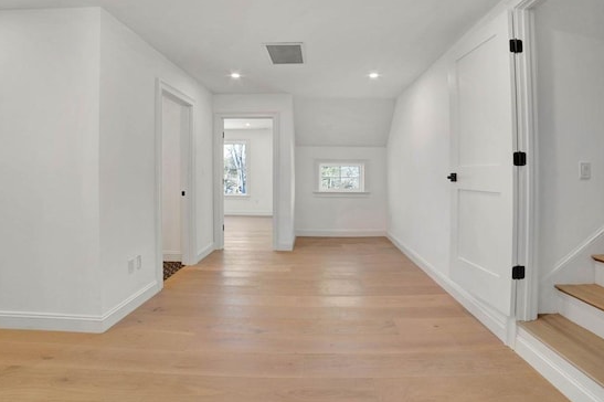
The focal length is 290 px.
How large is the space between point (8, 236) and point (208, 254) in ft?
7.36

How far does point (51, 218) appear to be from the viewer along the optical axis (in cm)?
223

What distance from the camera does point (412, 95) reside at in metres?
3.81

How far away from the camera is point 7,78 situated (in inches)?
86.8

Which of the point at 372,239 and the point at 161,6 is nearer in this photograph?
the point at 161,6

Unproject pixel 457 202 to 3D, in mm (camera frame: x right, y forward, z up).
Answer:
(1347, 2473, -10)

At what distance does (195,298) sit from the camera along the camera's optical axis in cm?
284

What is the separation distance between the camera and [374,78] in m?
3.65

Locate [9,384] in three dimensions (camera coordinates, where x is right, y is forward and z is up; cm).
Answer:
(-162, 173, -101)

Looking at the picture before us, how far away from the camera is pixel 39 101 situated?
7.22 feet

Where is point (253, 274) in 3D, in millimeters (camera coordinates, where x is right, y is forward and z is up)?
(-562, 3490, -853)

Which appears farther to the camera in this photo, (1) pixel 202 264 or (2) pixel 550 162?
(1) pixel 202 264

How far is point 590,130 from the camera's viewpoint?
6.01ft

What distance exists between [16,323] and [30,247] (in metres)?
0.58

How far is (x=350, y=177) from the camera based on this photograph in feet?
18.8

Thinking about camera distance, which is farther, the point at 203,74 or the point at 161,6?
the point at 203,74

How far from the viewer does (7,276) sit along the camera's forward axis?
7.49 ft

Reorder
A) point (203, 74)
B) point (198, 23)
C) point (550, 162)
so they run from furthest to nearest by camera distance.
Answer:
point (203, 74) → point (198, 23) → point (550, 162)

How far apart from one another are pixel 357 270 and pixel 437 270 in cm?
94

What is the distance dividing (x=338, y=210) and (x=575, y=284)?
12.7ft

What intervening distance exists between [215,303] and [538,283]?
2.53 meters

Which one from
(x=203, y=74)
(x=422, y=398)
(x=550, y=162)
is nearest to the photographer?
(x=422, y=398)

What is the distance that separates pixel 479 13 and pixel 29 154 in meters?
3.52
